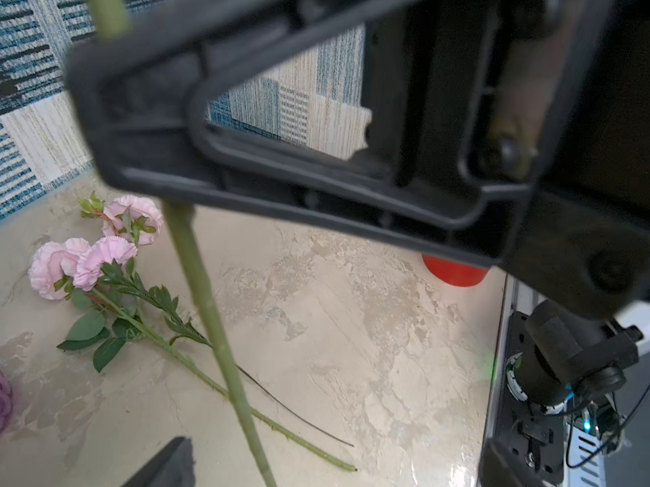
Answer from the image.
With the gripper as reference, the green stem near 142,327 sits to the left.
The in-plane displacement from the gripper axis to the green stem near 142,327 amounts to 235 mm left and 151 mm down.
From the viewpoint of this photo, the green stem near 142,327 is 397 mm away.
